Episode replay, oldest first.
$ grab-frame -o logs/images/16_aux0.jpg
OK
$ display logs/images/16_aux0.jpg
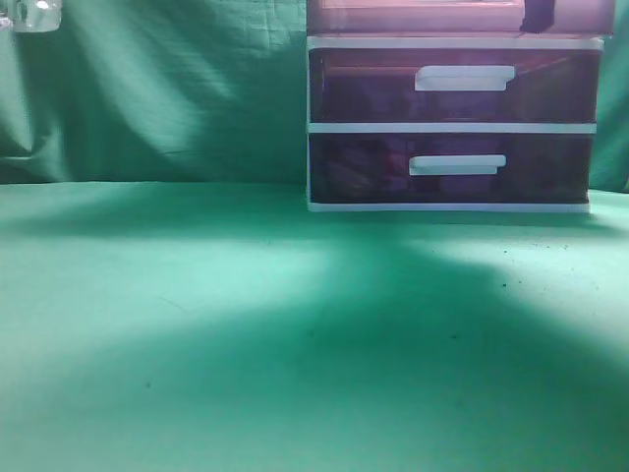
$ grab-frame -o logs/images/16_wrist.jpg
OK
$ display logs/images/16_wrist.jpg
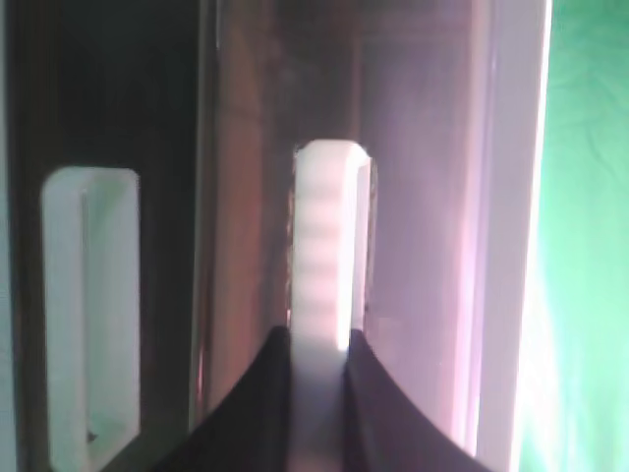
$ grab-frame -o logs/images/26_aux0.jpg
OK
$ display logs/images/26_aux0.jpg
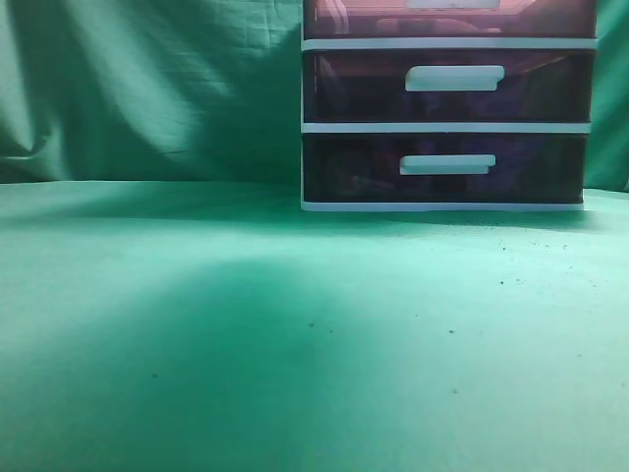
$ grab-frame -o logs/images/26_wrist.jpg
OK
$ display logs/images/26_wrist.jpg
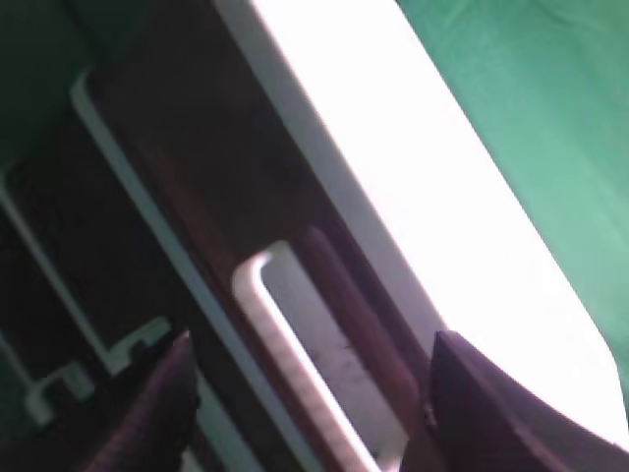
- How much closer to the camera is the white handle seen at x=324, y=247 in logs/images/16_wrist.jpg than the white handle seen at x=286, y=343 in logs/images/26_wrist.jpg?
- 95 mm.
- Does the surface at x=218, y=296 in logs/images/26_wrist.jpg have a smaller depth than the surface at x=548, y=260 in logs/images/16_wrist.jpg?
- Yes.
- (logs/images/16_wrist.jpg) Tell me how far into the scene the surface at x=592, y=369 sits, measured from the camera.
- About 361 mm.
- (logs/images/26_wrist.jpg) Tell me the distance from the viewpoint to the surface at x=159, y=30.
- About 203 mm.
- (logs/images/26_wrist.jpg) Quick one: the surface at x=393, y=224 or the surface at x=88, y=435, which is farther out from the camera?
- The surface at x=393, y=224.
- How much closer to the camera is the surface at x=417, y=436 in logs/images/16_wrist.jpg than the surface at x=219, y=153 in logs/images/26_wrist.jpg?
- 133 mm.
